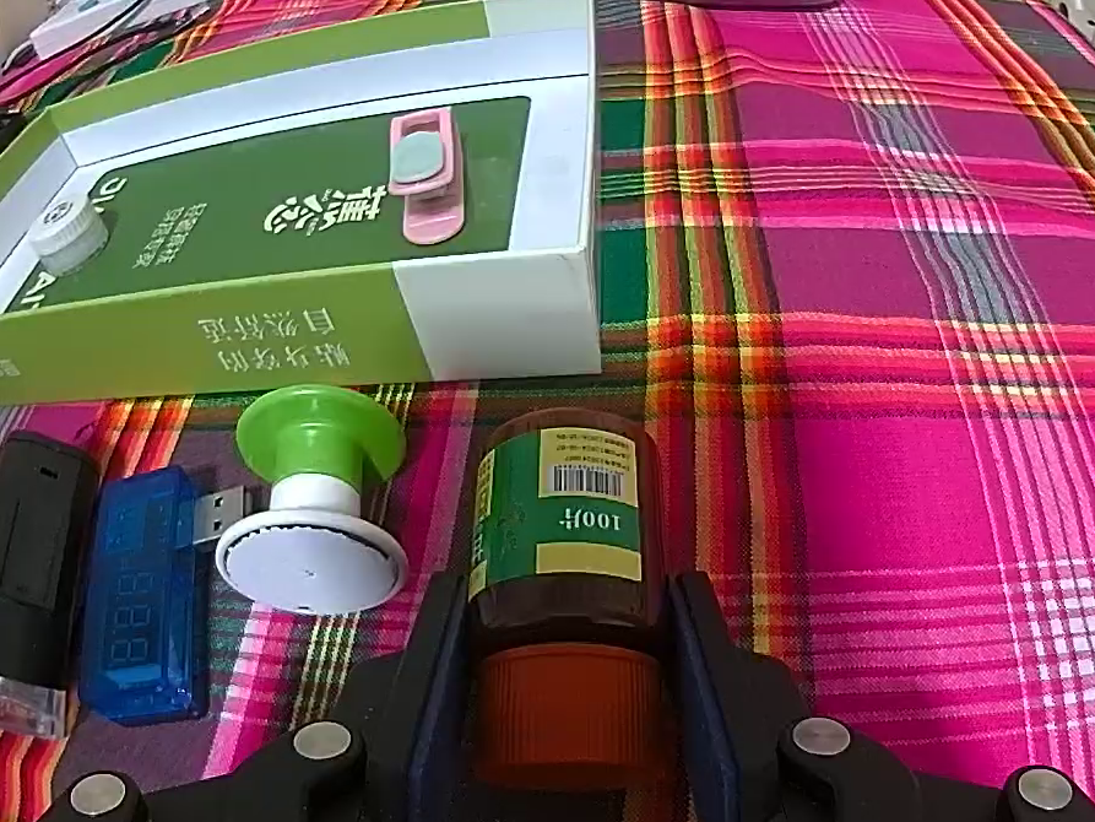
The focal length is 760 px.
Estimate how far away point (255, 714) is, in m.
0.122
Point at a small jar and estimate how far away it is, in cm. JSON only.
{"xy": [569, 643], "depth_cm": 9.8}
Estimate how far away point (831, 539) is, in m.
0.132
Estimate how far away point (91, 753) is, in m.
0.118
